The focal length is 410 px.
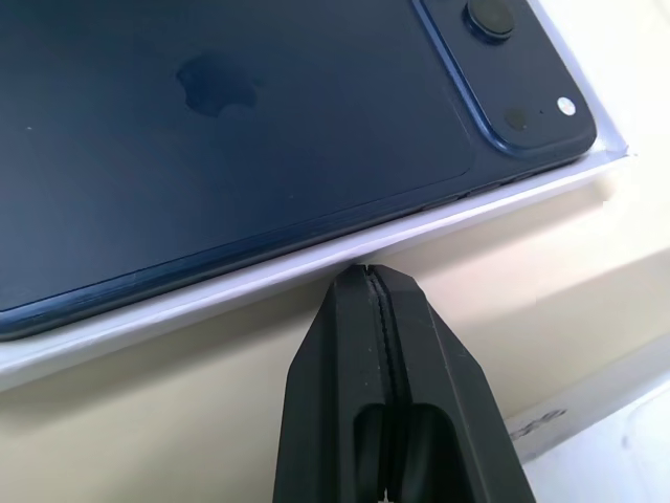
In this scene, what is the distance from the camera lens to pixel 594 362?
0.115m

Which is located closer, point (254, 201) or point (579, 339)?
point (254, 201)

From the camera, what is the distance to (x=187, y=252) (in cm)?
7.5

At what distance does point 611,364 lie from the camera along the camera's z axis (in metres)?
0.115

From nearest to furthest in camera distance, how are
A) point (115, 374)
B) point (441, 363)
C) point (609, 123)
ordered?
1. point (441, 363)
2. point (115, 374)
3. point (609, 123)

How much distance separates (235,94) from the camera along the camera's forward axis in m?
0.087

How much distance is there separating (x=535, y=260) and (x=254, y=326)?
0.080 m

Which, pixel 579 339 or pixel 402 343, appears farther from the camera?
pixel 579 339

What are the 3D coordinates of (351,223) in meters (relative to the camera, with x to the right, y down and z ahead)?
(0.004, -0.006, 0.085)

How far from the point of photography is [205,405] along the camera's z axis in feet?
0.292

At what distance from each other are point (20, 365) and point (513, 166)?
111 mm

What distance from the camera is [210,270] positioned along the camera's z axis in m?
0.076

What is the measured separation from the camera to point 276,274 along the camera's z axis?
0.269 feet

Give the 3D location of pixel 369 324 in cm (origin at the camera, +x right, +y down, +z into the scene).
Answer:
(0.7, 1.2, 7.0)

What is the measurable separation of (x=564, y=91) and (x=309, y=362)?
10.4 cm

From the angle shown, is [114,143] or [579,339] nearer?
[114,143]

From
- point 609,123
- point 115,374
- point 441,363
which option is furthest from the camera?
point 609,123

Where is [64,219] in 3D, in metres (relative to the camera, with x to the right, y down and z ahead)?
(-0.047, -0.006, 0.073)

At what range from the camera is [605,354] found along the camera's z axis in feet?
0.384

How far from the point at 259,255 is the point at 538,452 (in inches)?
3.13

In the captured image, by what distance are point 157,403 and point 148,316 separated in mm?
25

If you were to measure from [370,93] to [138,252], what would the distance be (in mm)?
61

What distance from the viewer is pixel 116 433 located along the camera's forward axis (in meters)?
0.085
